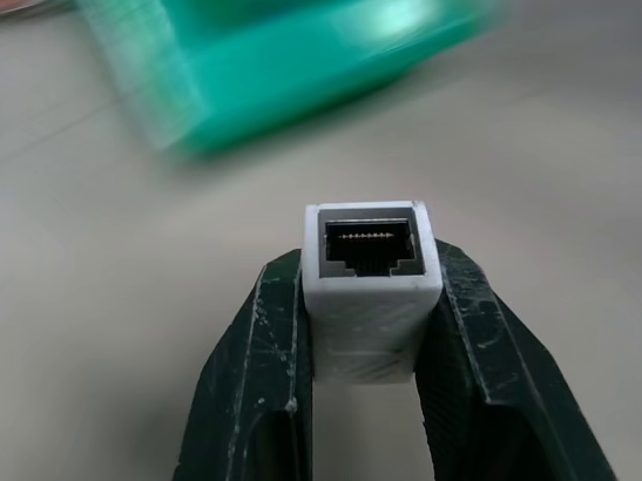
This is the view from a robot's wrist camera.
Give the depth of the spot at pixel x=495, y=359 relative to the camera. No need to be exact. approximately 62 millimeters
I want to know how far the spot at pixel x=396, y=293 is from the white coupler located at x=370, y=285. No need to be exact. approximately 4 millimeters
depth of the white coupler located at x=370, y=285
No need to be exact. approximately 70 millimeters
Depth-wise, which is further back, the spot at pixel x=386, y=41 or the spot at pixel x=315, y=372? the spot at pixel x=386, y=41
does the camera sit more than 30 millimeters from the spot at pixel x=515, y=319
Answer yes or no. yes
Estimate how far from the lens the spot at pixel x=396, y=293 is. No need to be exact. approximately 70 millimeters
